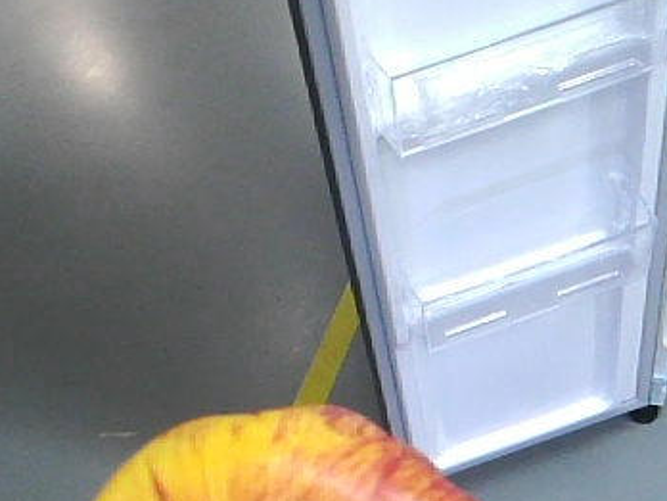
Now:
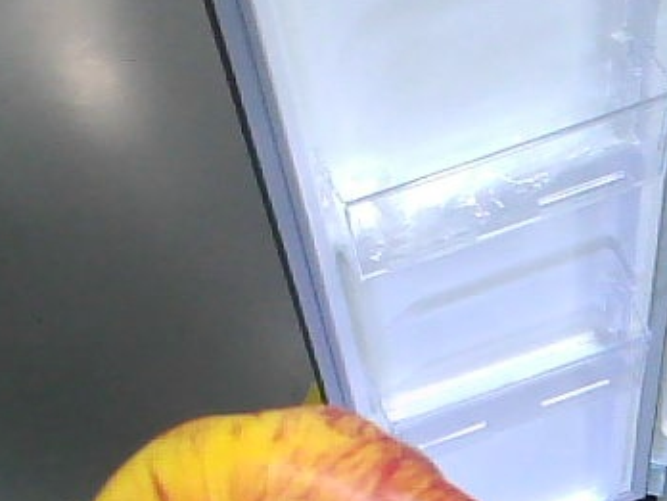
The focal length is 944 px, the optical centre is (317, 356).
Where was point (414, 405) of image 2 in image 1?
[442, 293]
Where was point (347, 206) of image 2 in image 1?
[392, 81]
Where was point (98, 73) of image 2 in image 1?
[113, 45]
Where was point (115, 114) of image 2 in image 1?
[132, 81]
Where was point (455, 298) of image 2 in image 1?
[479, 191]
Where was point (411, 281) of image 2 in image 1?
[440, 172]
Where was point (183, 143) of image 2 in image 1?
[198, 106]
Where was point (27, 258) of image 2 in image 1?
[53, 214]
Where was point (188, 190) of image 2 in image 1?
[206, 149]
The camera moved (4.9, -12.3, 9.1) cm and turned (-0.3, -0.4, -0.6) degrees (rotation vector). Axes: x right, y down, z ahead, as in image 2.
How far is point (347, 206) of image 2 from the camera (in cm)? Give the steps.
Match in image 1: (392, 81)
Lens distortion: small
With the camera's turn undone = (392, 81) rotated by (0.3, 0.4, 0.6) degrees = (402, 76)
Parallax in y = 76 − 206 = -130 px
Pixels from centre = 76 − 356 = -280 px
Depth = (focal length × move down − pixels from centre × move ahead) ÷ parallax = (944 × (-12.3) − (-280) × 9.1) ÷ (-130) = (-11611.2 − (-2548)) ÷ (-130) = -9063.2 ÷ (-130) = 69.7 cm
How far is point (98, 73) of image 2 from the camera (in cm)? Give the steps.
Match in image 1: (113, 45)
Lens distortion: small
With the camera's turn undone = (113, 45) rotated by (0.3, 0.4, 0.6) degrees = (123, 38)
Parallax in y = 38 − 73 = -35 px
Pixels from centre = 38 − 356 = -318 px
Depth = (focal length × move down − pixels from centre × move ahead) ÷ parallax = (944 × (-12.3) − (-318) × 9.1) ÷ (-35) = (-11611.2 − (-2893.8)) ÷ (-35) = -8717.4 ÷ (-35) = 249.1 cm
